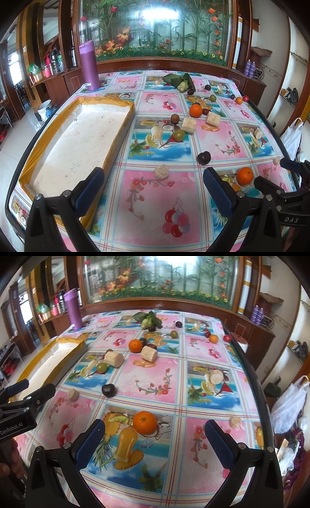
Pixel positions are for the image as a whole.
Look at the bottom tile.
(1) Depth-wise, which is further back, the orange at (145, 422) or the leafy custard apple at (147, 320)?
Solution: leafy custard apple
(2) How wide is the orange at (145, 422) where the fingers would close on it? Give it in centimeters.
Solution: 3.6
